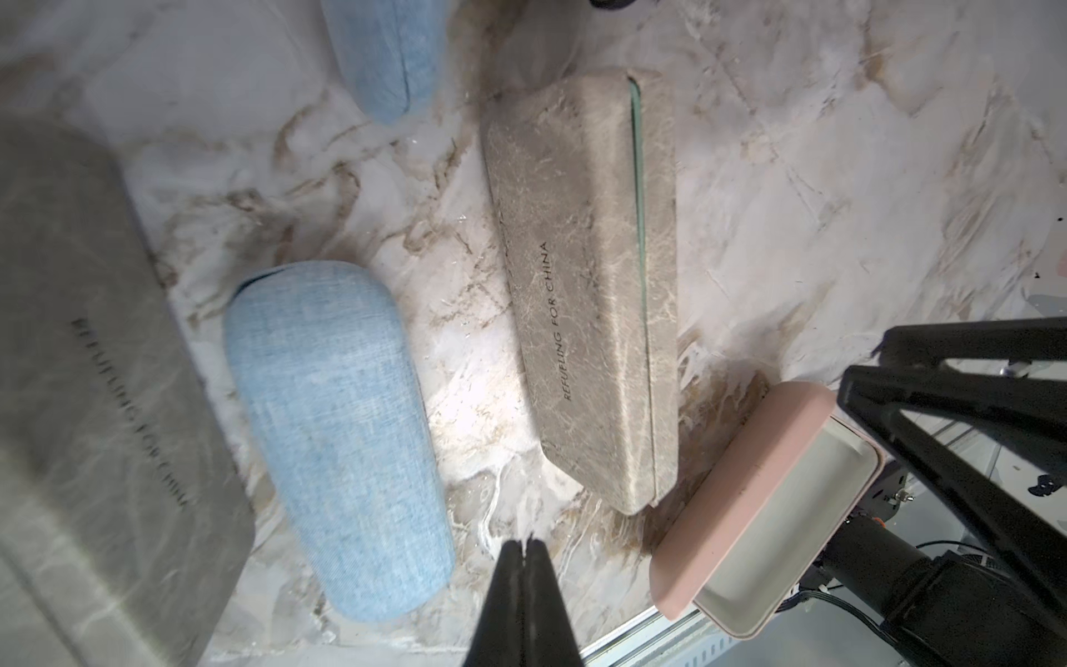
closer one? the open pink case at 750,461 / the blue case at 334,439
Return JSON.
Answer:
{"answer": "blue case"}
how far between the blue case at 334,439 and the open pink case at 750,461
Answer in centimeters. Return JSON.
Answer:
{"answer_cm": 22.7}
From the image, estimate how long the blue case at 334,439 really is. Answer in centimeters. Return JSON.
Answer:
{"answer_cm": 15.4}
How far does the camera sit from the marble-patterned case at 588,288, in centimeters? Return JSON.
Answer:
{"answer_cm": 13.0}
